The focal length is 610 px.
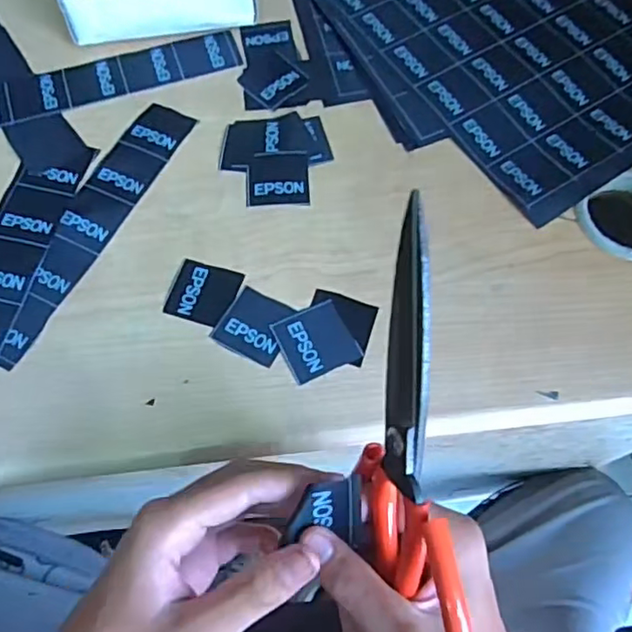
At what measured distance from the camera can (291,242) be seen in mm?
377

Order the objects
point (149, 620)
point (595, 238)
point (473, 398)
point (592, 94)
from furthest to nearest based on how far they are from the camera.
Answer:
point (592, 94), point (595, 238), point (473, 398), point (149, 620)

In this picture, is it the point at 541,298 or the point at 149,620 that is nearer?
the point at 149,620

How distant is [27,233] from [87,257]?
4.3 cm

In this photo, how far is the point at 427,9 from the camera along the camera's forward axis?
457 mm

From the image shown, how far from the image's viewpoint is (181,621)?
9.40 inches

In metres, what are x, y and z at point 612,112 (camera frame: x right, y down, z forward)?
(0.204, -0.140, 0.417)

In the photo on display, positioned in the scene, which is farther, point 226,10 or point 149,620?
point 226,10

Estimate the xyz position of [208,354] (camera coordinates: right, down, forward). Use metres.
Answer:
(-0.061, 0.022, 0.346)

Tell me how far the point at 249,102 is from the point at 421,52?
0.131 meters

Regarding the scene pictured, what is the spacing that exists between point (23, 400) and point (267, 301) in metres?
0.146

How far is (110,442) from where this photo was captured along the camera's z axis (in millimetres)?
328

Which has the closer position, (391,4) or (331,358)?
(331,358)

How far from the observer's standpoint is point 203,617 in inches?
9.41

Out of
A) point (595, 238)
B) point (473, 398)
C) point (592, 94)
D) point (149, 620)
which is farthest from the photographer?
point (592, 94)

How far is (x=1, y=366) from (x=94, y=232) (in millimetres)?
96

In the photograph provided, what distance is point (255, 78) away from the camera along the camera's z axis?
432 millimetres

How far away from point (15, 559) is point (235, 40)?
50.5cm

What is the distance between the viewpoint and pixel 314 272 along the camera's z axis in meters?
0.368

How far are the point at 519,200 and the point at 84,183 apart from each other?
0.280 m

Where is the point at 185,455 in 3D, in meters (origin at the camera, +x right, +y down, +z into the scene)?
(-0.069, 0.075, 0.323)

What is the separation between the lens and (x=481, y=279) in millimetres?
366

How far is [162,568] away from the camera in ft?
0.812
